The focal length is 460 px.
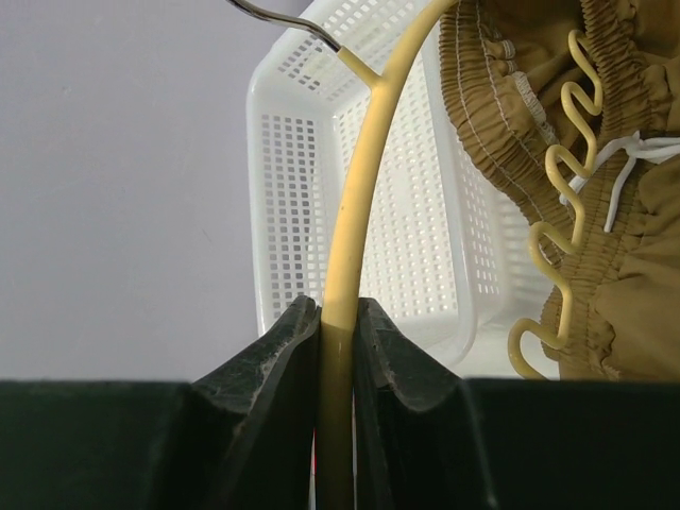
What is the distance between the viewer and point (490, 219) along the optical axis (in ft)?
1.113

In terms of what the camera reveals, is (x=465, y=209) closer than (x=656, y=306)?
No

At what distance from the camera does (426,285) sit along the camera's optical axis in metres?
0.446

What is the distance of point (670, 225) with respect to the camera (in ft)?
0.857

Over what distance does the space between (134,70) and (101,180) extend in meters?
0.130

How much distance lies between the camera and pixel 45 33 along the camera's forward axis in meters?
0.454

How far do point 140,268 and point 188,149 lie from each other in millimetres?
153

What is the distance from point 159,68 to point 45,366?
34.8 centimetres

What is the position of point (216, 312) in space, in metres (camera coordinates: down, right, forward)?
(0.074, -0.157, 0.583)

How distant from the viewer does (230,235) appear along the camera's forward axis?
593 mm

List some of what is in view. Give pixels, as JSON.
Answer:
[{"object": "cream hanger", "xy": [353, 211]}]

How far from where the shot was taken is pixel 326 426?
4.39 inches

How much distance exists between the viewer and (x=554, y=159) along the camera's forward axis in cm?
26.6

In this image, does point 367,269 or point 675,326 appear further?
point 367,269

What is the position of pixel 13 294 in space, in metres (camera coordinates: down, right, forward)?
(0.039, -0.319, 0.445)

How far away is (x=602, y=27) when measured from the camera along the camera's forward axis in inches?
9.79

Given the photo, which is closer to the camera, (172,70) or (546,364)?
(546,364)

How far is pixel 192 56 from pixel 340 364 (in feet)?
1.781
